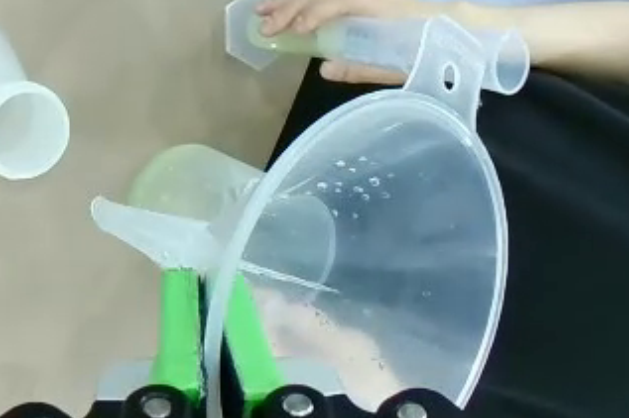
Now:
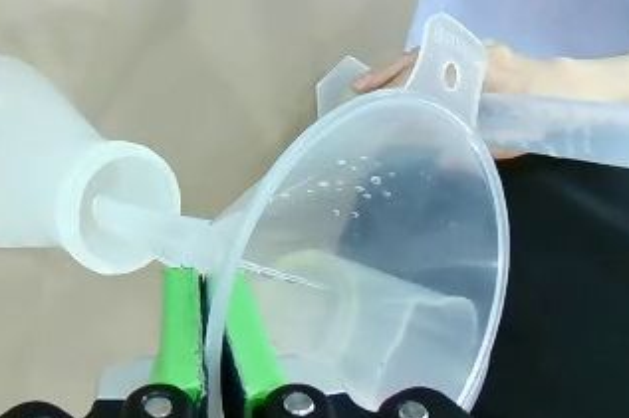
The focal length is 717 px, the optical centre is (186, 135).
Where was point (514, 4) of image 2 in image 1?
out of view
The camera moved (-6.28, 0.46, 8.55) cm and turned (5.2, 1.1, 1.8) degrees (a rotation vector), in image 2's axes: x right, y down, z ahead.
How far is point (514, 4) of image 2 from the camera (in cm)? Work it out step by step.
Same point in image 1: out of view, so can't triangulate
Depth ≈ 224.2 cm
